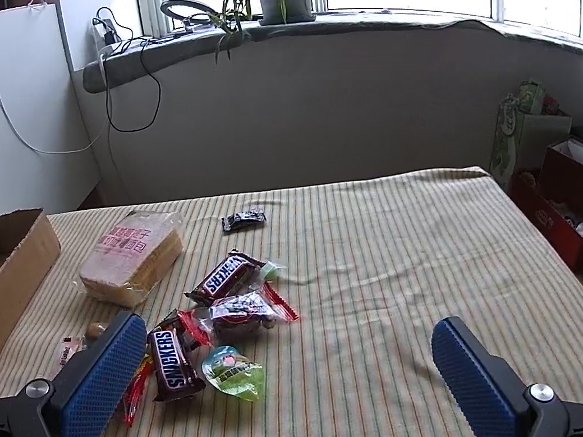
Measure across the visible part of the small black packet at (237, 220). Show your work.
Real size ≈ 5.4 cm
Edges: (221, 224), (265, 216)
Apparent size = sqrt((265 - 221)^2 + (224 - 216)^2) = 45 px
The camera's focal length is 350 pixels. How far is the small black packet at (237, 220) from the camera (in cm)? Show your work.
Distance = focal length * real size / apparent size = 350 * 5.4 / 45 = 42.0 cm
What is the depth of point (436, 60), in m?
0.719
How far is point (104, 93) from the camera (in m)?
0.750
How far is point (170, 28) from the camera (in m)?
1.321
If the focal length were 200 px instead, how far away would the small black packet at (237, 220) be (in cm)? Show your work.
Distance = focal length * real size / apparent size = 200 * 5.4 / 45 = 24.0 cm
